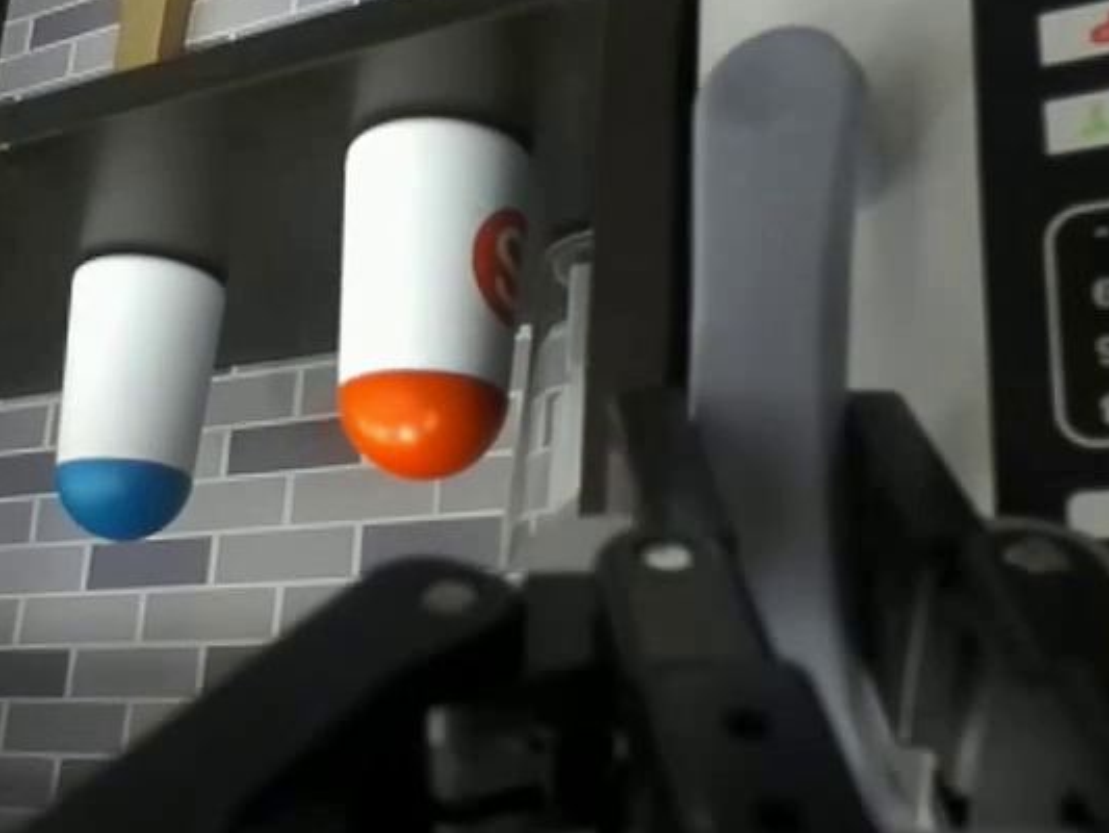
Please tell me the depth of the orange cap at (417,415) as seen from the camera.
Answer:
25.0 cm
How far back from the lens is the blue cap at (121,494)?
Answer:
32.1 cm
How big is the orange cap at (417,415) along its longest side?
Answer:
2.6 cm
How much jaw opening does the orange cap at (417,415) require?
Answer:
1.8 cm
distance from the orange cap at (417,415) to the blue cap at (121,494)?
Answer:
9.9 cm
